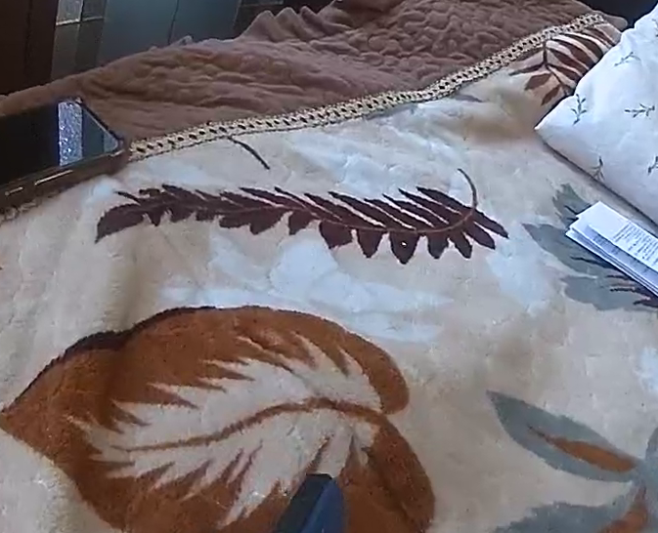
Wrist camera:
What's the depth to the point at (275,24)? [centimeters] about 45.7cm
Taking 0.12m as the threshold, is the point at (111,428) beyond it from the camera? yes
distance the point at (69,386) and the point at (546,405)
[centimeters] about 19.5cm
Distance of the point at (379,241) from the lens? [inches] about 12.0in
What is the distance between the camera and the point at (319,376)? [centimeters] about 20.2cm
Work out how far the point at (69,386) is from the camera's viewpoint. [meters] about 0.182m
